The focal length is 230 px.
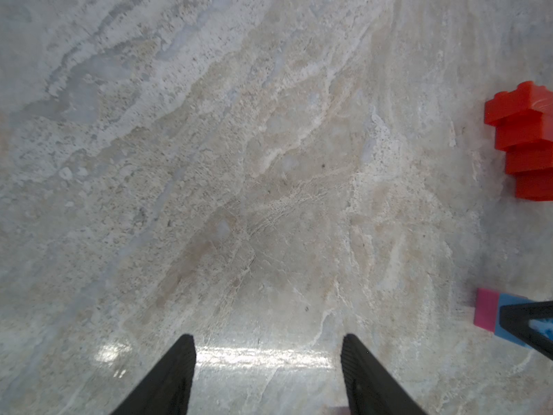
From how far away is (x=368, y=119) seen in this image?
0.179 metres

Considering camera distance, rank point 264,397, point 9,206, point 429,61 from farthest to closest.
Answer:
1. point 429,61
2. point 264,397
3. point 9,206

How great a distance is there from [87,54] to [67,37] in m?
0.011

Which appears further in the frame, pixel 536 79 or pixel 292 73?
pixel 536 79

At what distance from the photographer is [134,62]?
0.131m

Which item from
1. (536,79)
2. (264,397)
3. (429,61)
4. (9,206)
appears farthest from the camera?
(536,79)

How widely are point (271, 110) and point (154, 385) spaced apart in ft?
0.476

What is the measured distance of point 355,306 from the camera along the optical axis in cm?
17.2

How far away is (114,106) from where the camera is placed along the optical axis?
12.7cm

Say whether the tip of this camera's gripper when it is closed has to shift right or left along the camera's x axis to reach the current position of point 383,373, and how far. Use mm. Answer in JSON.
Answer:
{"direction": "right", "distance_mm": 36}

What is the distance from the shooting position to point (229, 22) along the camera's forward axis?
149 millimetres

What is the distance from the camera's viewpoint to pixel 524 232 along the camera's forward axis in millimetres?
234

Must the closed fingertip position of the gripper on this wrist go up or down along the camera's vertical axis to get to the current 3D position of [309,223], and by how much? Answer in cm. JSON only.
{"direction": "up", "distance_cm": 4.2}

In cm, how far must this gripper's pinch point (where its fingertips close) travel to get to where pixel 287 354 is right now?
7.4

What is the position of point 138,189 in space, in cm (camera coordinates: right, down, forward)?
(-7.9, -0.9, 13.0)

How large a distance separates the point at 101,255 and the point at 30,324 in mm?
44

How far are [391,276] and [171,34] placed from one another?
0.215m

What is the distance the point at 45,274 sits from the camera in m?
0.115

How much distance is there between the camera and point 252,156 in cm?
15.1

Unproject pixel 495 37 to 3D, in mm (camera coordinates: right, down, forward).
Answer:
(204, -148, 226)

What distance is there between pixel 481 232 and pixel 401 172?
10.1cm

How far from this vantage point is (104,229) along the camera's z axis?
0.408 feet

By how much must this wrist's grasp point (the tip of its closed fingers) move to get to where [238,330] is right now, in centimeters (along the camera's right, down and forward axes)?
(-2.1, 2.1, 5.1)

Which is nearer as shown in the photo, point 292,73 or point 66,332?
point 66,332

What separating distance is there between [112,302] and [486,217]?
30.0 centimetres

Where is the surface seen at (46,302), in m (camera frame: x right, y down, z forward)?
(-0.119, 0.046, 0.115)

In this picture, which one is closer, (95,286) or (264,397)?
(95,286)
